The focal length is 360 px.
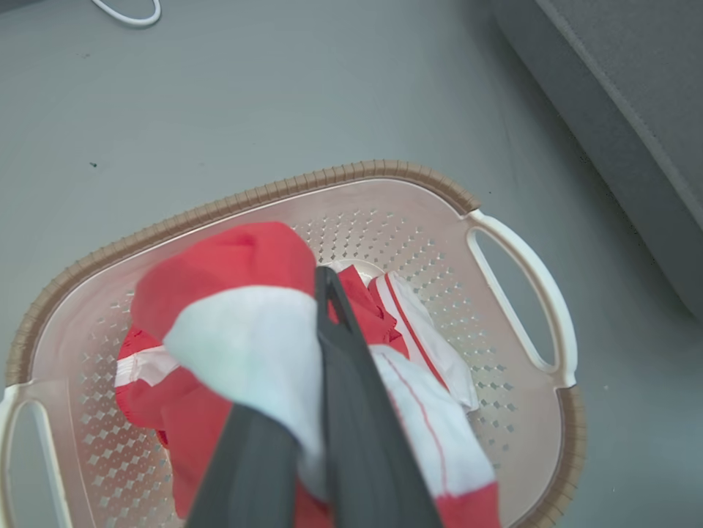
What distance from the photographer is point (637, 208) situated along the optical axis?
35.9 cm

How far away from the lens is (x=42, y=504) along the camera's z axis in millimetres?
279

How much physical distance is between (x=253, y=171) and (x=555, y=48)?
33.5cm

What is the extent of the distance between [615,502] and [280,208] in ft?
1.34

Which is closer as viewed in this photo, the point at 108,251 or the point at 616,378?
the point at 108,251

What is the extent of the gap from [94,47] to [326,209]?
1.358 ft

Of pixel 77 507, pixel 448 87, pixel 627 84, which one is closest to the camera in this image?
pixel 77 507

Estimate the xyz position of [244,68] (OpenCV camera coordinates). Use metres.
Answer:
(-0.133, -0.243, 0.424)

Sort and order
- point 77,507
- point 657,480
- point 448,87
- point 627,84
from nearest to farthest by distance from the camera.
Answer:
point 77,507 < point 627,84 < point 657,480 < point 448,87

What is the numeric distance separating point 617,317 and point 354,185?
0.34m

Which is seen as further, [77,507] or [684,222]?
[684,222]

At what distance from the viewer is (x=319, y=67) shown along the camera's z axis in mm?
439

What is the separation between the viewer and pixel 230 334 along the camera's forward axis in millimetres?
68

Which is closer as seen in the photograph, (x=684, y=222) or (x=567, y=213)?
(x=684, y=222)

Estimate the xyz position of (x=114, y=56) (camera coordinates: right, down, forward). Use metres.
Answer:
(-0.294, -0.259, 0.405)

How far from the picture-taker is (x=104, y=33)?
41.2 cm

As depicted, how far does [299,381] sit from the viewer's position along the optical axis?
0.07 m

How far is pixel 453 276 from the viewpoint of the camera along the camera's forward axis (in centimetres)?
26.8

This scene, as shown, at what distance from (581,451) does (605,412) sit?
0.22m

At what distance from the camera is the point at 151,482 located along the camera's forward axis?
9.73 inches

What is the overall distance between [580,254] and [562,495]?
297 millimetres

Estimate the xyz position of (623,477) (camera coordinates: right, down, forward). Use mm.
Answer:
(259, 203, 354)

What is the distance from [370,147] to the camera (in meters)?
0.42
